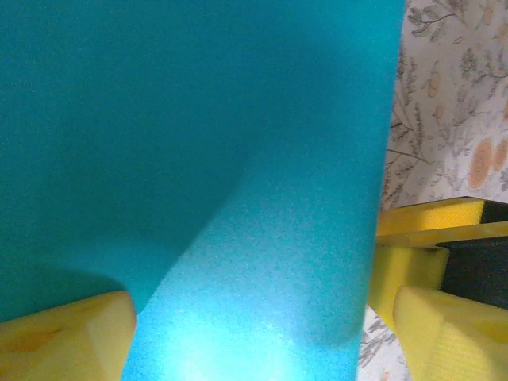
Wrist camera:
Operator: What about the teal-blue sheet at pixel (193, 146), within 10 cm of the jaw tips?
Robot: Yes.
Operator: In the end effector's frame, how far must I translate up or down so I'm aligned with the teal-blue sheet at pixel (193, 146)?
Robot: Up 4.4 cm.
